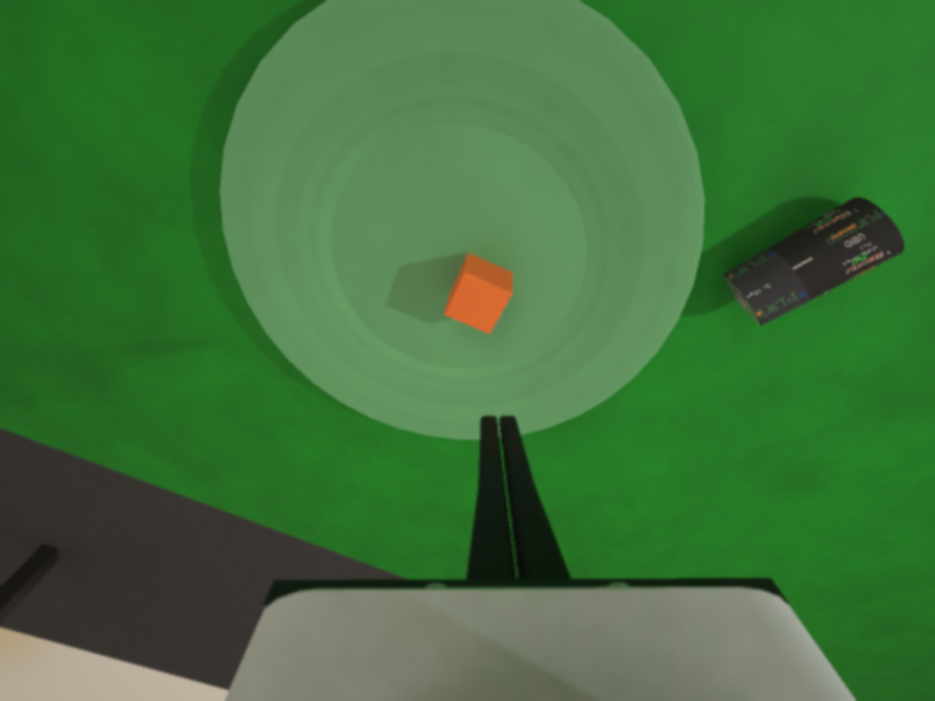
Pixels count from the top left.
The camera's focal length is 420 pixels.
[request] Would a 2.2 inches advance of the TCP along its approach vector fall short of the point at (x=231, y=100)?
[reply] Yes.
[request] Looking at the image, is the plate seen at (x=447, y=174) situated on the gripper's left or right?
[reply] left
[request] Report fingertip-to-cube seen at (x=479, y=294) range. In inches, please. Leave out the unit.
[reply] 3.4
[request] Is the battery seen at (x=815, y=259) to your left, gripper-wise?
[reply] No.
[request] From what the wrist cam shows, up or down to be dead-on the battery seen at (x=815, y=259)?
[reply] up
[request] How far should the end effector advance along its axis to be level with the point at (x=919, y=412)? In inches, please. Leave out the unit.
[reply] 4.0
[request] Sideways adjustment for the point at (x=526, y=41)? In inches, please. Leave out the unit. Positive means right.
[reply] 0.5
